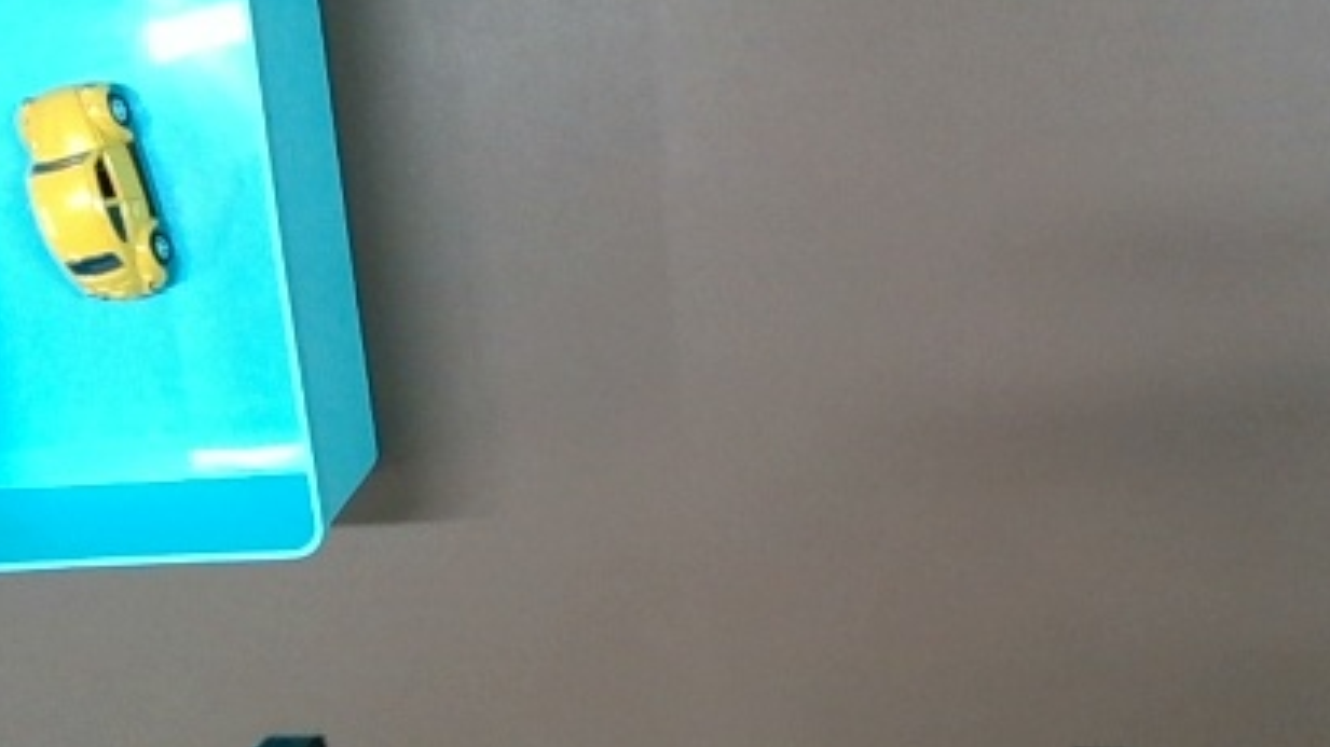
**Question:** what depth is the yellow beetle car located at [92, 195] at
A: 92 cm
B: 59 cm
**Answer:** B

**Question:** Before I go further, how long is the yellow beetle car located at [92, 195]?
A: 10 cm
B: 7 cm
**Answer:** A

